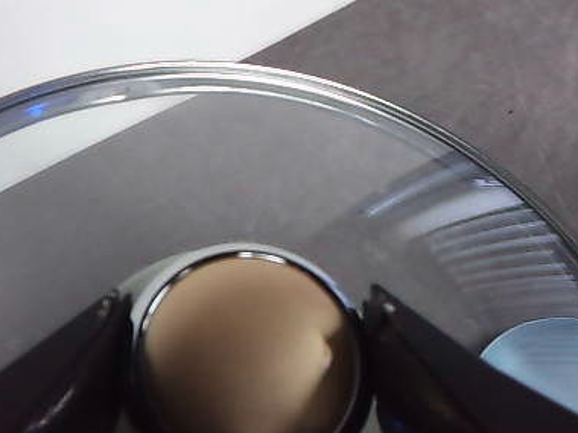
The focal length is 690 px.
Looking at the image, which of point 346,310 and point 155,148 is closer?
point 346,310

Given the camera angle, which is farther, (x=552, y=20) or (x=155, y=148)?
(x=552, y=20)

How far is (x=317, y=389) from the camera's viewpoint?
0.110 metres

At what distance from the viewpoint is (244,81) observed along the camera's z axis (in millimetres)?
203

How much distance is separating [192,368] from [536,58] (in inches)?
34.19

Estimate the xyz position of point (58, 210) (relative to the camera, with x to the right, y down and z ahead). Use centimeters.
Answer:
(-24.4, -0.6, 72.1)

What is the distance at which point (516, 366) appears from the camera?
57.0 cm

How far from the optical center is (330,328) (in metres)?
0.114

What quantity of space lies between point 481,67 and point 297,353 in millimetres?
830

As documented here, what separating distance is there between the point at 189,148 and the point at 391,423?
2.193ft

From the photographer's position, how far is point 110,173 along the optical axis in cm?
74.9

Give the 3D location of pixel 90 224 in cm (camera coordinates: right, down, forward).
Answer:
(-20.5, 0.8, 70.4)

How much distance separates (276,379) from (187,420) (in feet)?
0.048

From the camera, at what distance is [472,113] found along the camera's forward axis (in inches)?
32.59

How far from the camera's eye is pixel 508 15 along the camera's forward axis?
940 mm

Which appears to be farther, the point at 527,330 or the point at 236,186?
the point at 236,186

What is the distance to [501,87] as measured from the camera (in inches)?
33.60

